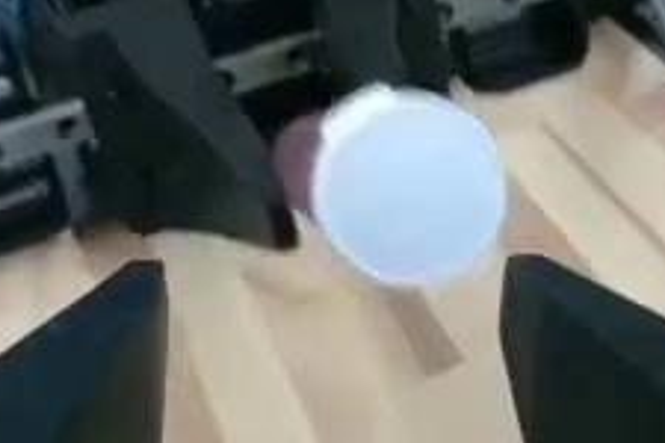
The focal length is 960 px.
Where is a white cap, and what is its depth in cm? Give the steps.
Location: (409, 172)
Opposite edges: (407, 90), (407, 284)
Apparent size = 284 − 90 = 194 px
True size ≈ 2.6 cm
Distance from the camera = focal length × true size ÷ apparent size = 960 × 2.6 ÷ 194 = 12.9 cm
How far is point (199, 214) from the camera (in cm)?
21.0
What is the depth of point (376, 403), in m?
0.490
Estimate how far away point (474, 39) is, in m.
0.269
